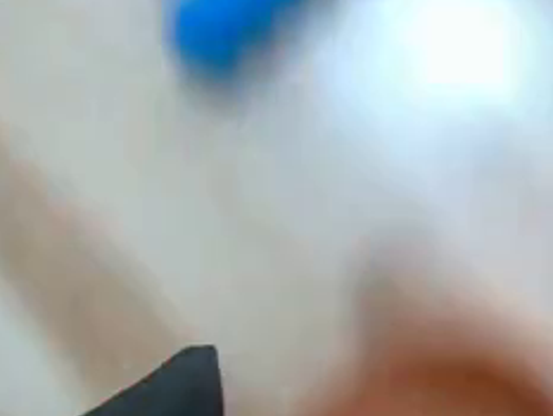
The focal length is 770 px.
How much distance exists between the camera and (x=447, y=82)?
0.274 m

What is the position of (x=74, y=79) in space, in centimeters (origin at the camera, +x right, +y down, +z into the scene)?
(-7.2, -4.6, 29.3)

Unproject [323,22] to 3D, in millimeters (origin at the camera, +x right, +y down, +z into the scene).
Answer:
(18, -66, 282)

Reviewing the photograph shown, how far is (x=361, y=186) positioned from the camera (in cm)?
27.7

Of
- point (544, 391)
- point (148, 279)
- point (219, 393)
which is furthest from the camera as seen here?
point (148, 279)

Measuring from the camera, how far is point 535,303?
10.49 inches

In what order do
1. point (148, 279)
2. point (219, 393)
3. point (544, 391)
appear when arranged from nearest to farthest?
point (219, 393) < point (544, 391) < point (148, 279)

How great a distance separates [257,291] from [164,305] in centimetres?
3.4

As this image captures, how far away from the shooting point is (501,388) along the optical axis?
0.874 feet

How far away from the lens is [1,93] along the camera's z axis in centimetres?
29.6

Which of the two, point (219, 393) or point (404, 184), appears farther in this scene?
point (404, 184)

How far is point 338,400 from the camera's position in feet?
0.900

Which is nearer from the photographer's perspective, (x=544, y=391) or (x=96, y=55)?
(x=544, y=391)

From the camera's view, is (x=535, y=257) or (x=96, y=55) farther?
(x=96, y=55)

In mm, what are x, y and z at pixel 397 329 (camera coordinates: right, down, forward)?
(44, 43, 273)

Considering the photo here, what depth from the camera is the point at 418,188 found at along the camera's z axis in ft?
0.899

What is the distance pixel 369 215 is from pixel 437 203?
25 millimetres

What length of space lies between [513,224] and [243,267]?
0.322 feet

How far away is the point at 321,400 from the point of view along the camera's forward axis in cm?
27.5

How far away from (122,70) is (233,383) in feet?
0.395

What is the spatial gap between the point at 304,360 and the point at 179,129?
0.310ft

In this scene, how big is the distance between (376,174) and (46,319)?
13.1 cm

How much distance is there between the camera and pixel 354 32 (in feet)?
0.918
